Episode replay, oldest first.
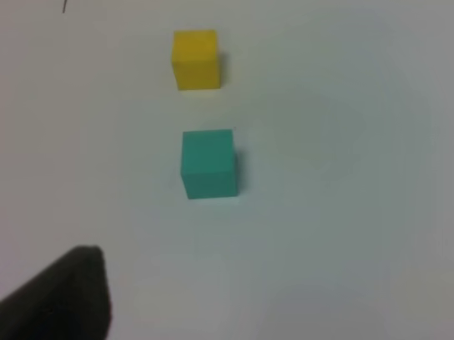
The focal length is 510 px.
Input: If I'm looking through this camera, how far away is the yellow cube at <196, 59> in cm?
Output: 44.8
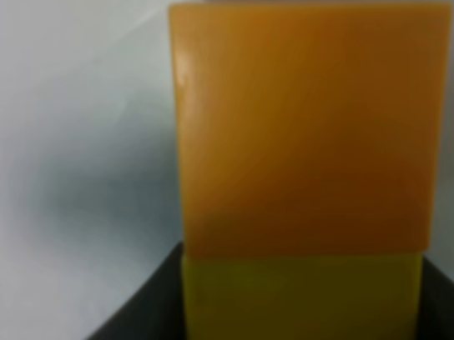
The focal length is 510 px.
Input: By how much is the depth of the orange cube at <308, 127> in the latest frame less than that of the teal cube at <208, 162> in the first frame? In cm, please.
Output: 28.0
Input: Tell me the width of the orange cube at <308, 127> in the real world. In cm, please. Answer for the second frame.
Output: 4.8
